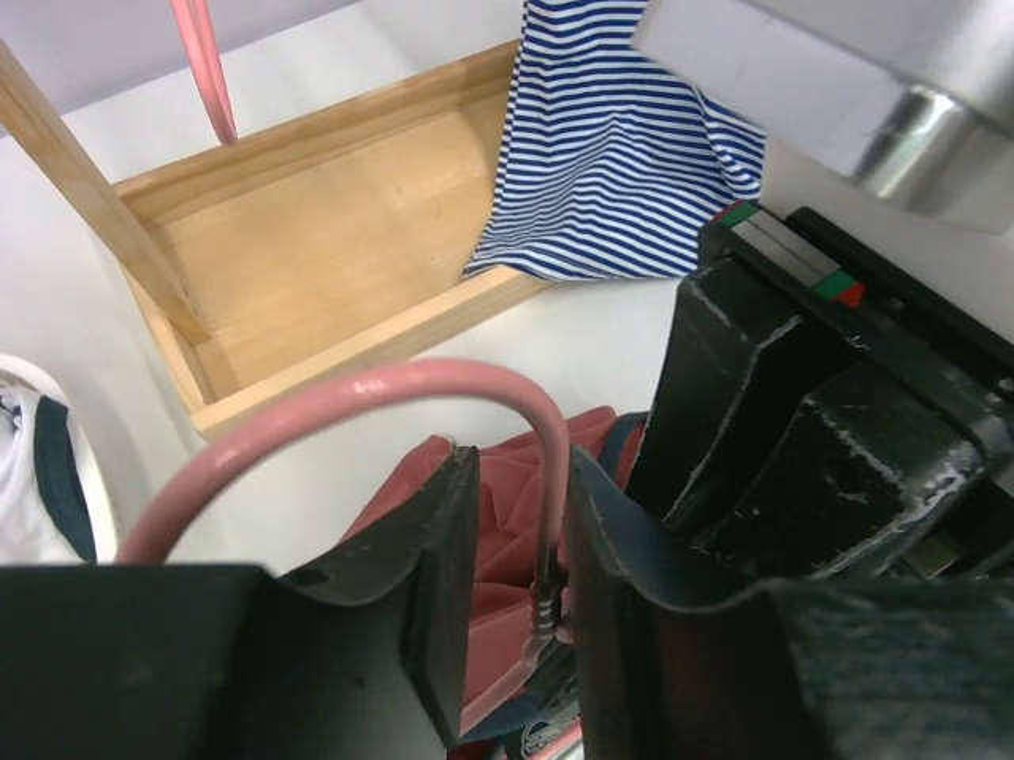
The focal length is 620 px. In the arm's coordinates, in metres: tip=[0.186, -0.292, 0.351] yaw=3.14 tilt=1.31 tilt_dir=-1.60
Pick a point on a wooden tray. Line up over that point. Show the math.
Wooden tray: pixel (319, 269)
Spot straight below the gripper: (474, 602)
Offset right in the image ≈ -0.145 m
Offset up in the image ≈ 0.274 m
Image right, in the arm's axes = (cos(yaw), sin(yaw)) = (cos(3.14), sin(3.14)) = (-1.000, 0.002)
Image up, in the arm's axes = (-sin(yaw), cos(yaw)) = (-0.002, -1.000)
Move = offset right × image right + offset up × image up = -0.145 × (-1.000, 0.002) + 0.274 × (-0.002, -1.000) = (0.144, -0.274) m
New position = tip + move = (0.186, -0.292) + (0.144, -0.274) = (0.330, -0.566) m
Length of the move = √(0.144² + (-0.274)²) = 0.310 m
Lined up already (within 0.02 m)? 0.310 ≥ 0.02, so no
